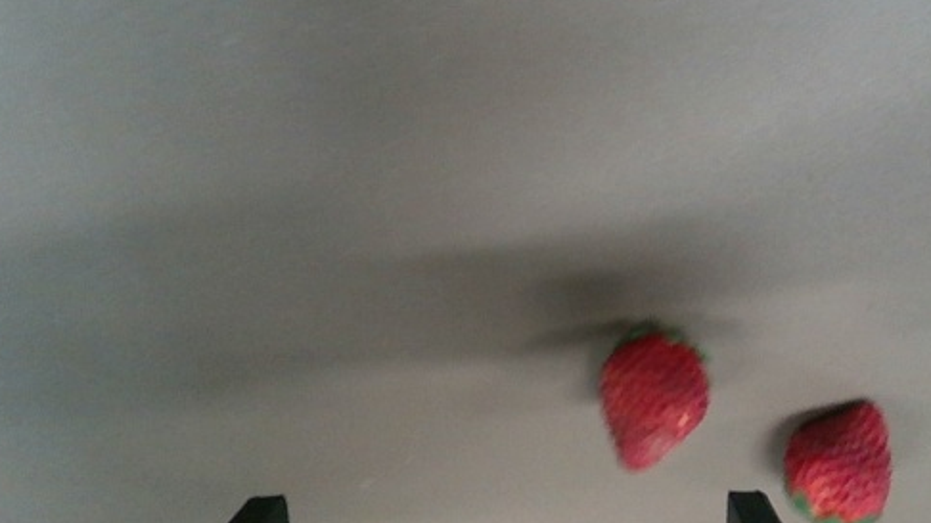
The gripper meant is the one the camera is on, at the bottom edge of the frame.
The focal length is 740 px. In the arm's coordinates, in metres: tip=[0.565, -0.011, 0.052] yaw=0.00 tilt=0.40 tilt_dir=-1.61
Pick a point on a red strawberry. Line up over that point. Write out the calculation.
Red strawberry: pixel (654, 376)
Spot straight below the gripper: (521, 345)
Error right in the image ≈ 0.036 m
Error up in the image ≈ 0.003 m
Image right, in the arm's axes = (cos(yaw), sin(yaw)) = (cos(0.00), sin(0.00)) = (1.000, 0.000)
Image up, in the arm's axes = (-sin(yaw), cos(yaw)) = (0.000, 1.000)
Move = error right × image right + error up × image up = 0.036 × (1.000, 0.000) + 0.003 × (0.000, 1.000) = (0.036, 0.003) m
Target = tip + move = (0.565, -0.011) + (0.036, 0.003) = (0.601, -0.008) m
Length of the move = √(0.036² + 0.003²) = 0.036 m
Lined up before the move (within 0.02 m)? 0.036 ≥ 0.02, so no
